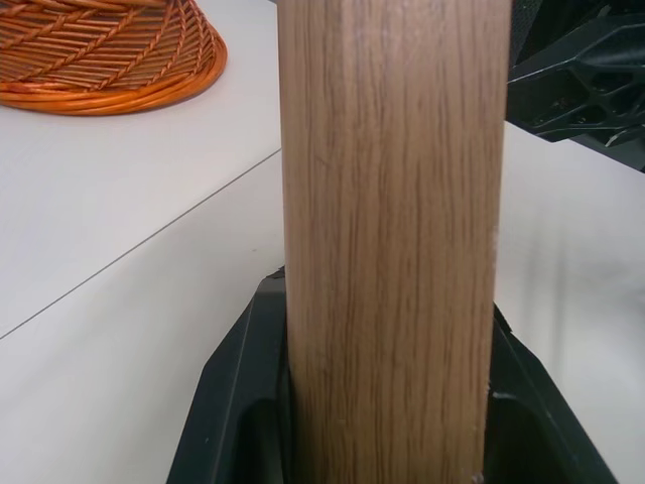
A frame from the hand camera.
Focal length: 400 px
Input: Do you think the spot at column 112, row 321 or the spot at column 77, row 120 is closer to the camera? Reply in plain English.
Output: Out of the spot at column 112, row 321 and the spot at column 77, row 120, closest to the camera is the spot at column 112, row 321.
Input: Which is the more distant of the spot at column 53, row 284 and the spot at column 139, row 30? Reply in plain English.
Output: From the camera's viewpoint, the farther of the spot at column 53, row 284 and the spot at column 139, row 30 is the spot at column 139, row 30.
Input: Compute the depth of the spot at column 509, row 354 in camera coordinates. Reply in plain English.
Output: The distance from the camera to the spot at column 509, row 354 is 7.0 centimeters.
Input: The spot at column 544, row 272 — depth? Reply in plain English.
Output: The z-distance from the camera to the spot at column 544, row 272 is 32.6 centimeters.
